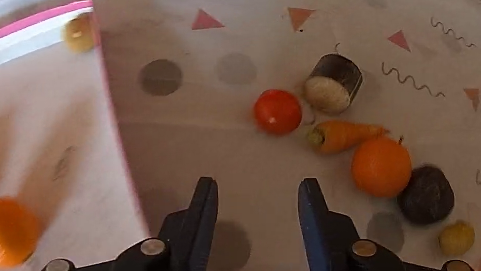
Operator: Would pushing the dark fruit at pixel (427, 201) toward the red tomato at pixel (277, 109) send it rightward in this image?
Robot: no
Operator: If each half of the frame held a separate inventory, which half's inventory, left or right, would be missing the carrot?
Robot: left
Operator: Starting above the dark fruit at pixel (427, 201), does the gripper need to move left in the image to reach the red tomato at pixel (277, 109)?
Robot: yes
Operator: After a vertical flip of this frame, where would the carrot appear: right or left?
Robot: right
